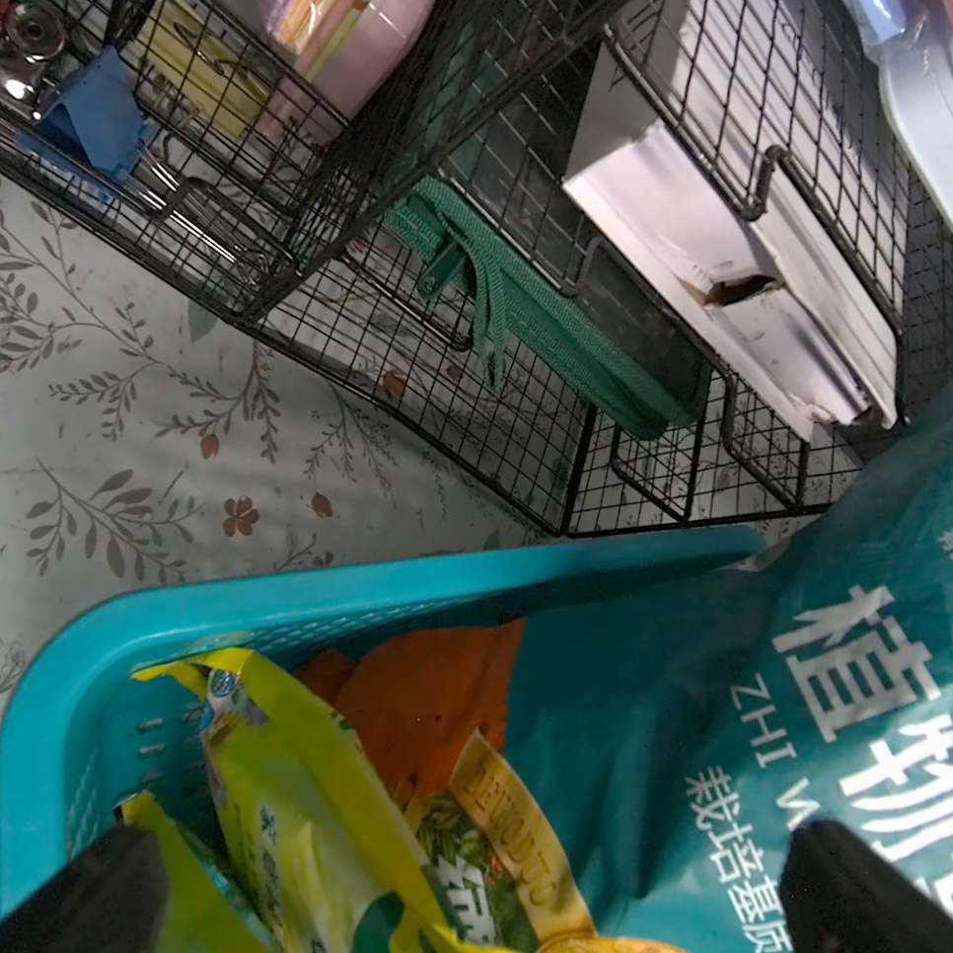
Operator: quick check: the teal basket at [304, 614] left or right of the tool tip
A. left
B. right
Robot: A.
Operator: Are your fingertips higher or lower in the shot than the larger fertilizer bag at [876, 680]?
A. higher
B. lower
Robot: B.
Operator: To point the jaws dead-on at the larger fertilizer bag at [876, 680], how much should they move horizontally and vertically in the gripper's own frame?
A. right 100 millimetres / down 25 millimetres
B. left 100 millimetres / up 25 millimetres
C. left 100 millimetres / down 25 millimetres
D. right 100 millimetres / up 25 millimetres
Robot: A.
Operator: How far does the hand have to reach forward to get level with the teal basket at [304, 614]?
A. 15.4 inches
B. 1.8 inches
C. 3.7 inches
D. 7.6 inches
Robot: C.
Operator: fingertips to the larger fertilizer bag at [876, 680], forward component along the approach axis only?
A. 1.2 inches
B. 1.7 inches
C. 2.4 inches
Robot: C.
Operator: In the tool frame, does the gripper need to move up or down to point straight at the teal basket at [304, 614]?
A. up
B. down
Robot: B.
